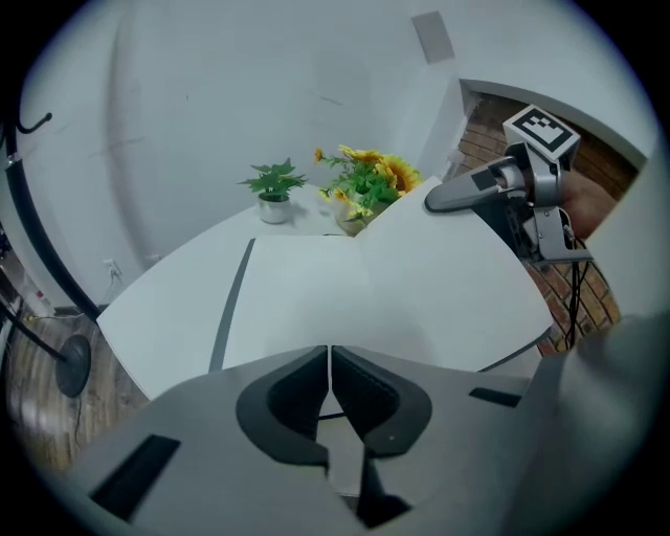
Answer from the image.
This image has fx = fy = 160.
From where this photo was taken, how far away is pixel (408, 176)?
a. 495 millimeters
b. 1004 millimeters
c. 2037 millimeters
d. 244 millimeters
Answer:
d
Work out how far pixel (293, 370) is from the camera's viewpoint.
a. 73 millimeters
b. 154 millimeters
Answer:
a
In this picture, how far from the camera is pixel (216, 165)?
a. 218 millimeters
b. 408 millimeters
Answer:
b
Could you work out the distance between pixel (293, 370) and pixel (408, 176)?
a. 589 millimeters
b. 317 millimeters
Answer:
b
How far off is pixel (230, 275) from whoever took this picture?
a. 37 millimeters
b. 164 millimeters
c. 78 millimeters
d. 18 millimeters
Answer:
b
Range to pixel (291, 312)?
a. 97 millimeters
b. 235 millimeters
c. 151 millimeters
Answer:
c
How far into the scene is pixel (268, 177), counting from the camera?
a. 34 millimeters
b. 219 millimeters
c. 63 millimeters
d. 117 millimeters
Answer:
b
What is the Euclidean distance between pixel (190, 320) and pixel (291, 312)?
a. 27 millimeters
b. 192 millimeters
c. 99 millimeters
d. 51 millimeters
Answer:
c
